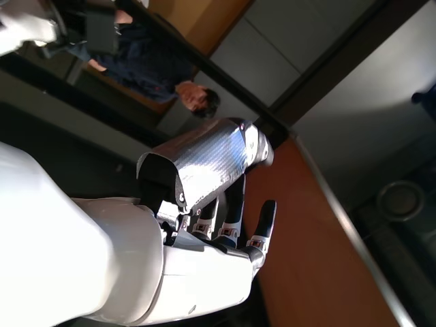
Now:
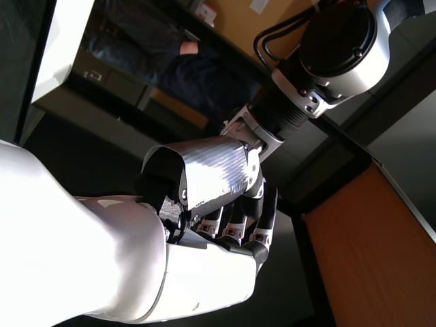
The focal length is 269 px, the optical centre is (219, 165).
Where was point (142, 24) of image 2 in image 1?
out of view
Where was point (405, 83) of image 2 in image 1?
[328, 64]
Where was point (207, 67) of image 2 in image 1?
[143, 40]
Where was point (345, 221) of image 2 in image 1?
[266, 186]
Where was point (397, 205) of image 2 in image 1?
[304, 170]
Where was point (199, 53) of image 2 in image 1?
[134, 23]
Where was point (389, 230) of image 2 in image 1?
[298, 191]
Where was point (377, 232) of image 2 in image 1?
[289, 193]
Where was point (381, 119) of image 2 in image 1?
[308, 97]
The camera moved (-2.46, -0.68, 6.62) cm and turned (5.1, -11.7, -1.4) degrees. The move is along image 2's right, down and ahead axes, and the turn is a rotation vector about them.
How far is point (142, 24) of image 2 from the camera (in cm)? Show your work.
Same point in image 1: out of view, so can't triangulate
Depth by eye ≈ 140.3 cm
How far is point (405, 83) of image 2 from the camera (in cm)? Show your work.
Same point in image 1: (328, 64)
Lens distortion: small
With the camera's turn undone = (328, 64) rotated by (-5.1, 11.7, 1.4) degrees = (397, 84)
Shift in x = 397 − 405 = -8 px, too small to triangulate
Depth by eye ≈ 205.9 cm
